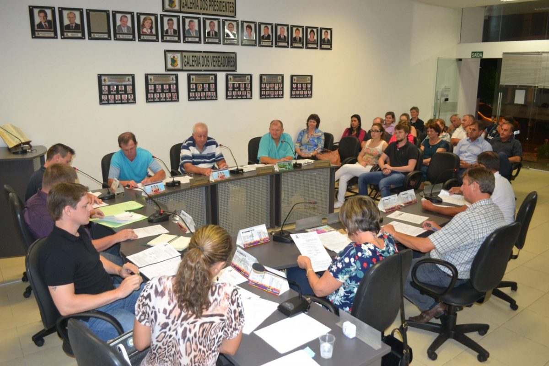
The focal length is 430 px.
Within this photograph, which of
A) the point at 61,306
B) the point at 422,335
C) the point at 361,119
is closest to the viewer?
the point at 61,306

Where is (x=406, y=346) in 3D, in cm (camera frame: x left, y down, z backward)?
(-60, 74, -194)

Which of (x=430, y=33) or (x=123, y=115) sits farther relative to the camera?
(x=430, y=33)

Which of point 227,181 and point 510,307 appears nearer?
point 510,307

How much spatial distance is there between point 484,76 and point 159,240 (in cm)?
1003

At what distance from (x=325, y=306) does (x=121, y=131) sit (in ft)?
13.7

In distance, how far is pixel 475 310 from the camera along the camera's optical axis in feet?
11.3

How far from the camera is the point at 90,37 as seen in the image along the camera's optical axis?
200 inches

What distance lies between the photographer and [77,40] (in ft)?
16.5

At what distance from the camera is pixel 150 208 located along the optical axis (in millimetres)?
3459

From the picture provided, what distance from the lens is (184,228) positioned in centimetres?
298

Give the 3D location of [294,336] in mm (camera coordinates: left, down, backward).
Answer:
(-86, 646, -1793)

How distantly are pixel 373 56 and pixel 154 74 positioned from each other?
436 cm

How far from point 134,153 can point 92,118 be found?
55.3 inches

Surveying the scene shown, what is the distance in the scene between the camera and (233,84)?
634 cm

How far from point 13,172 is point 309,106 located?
4.65 meters

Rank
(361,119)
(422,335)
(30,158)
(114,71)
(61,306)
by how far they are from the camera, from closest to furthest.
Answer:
1. (61,306)
2. (422,335)
3. (30,158)
4. (114,71)
5. (361,119)

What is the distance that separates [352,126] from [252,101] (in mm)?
1842

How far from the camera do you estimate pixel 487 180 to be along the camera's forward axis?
2770mm

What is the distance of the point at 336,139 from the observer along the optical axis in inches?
312

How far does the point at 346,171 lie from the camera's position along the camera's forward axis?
589 cm

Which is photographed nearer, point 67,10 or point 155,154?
point 67,10

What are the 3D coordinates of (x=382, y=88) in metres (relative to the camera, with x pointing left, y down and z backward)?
(-2.13, -1.88, -8.44)
